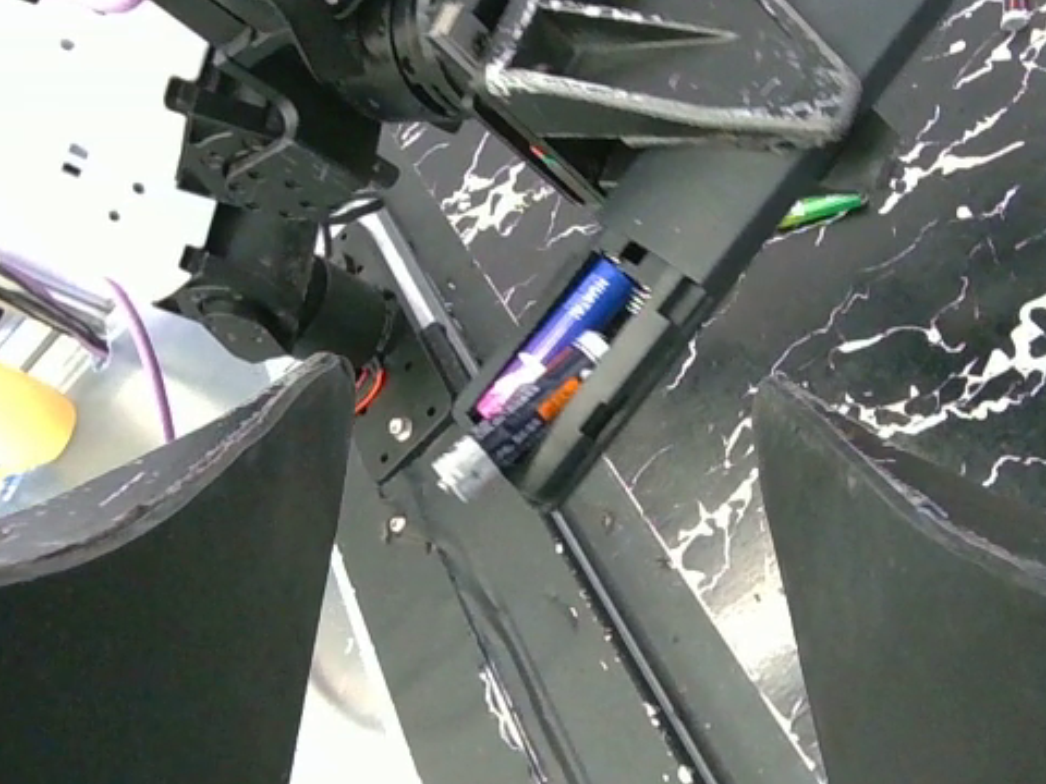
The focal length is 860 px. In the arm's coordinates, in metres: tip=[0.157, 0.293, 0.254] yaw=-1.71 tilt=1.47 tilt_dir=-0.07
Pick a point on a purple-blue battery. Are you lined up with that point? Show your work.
Purple-blue battery: pixel (602, 290)
Spot straight below the gripper: (915, 636)
Offset right in the image ~ 0.001 m
Offset up in the image ~ 0.034 m
Image right, in the arm's axes = (cos(yaw), sin(yaw)) = (cos(-1.71), sin(-1.71)) = (-0.139, -0.990)
Image up, in the arm's axes = (-sin(yaw), cos(yaw)) = (0.990, -0.139)
Move = offset right * image right + offset up * image up = 0.001 * (-0.139, -0.990) + 0.034 * (0.990, -0.139) = (0.034, -0.006) m
Goal = tip + move = (0.157, 0.293) + (0.034, -0.006) = (0.191, 0.287) m
Distance to move = sqrt(0.034**2 + (-0.006)**2) = 0.035 m
Lined up (within 0.02 m)? 0.035 >= 0.02, so no
